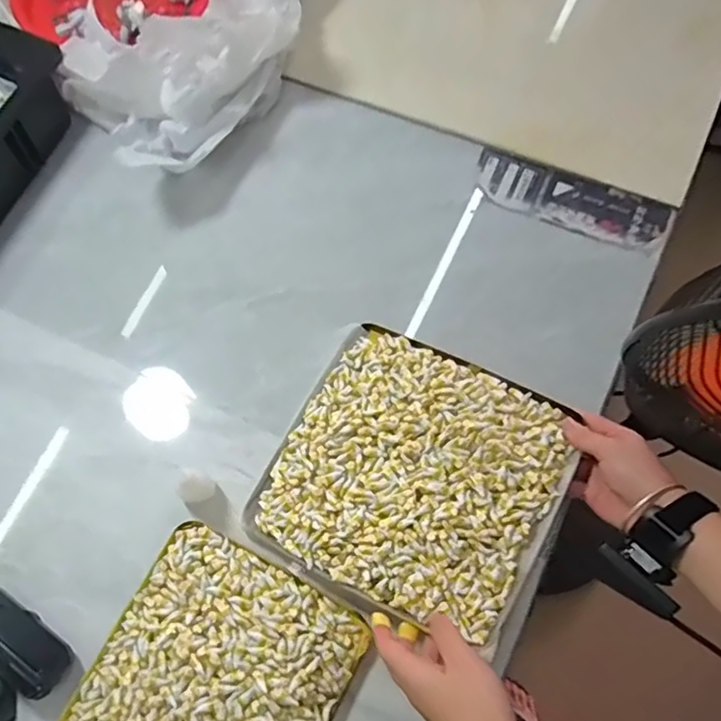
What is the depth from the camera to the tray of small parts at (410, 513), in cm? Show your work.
Opposite edges: (285, 432), (547, 563)
Actual size parallel to the image plane ≈ 26.1 cm
Size in pixels = sqrt((547 - 285)^2 + (563 - 432)^2) = 293 px
Focal length ≈ 590 px
Depth = focal length * actual size / size in pixels = 590 * 26.1 / 293 = 52.6 cm
